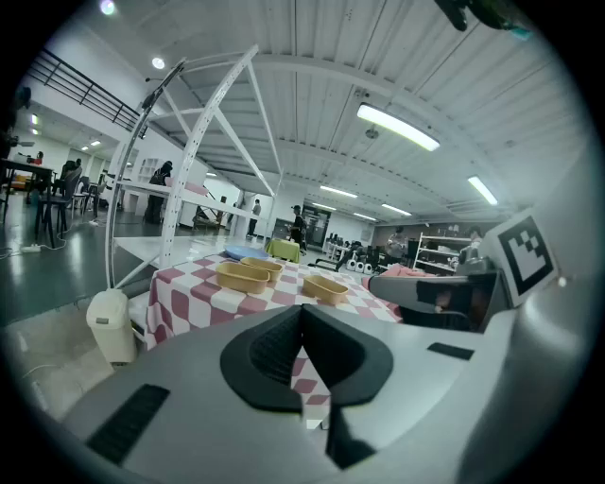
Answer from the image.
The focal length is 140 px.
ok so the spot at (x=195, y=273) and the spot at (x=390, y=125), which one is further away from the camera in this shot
the spot at (x=390, y=125)
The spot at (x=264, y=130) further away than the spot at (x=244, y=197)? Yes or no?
no
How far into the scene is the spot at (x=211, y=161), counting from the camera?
3.9 ft
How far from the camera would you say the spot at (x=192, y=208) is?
10.8 ft
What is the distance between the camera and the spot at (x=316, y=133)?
8.0 ft
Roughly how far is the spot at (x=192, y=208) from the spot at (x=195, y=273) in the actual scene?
13.1 ft
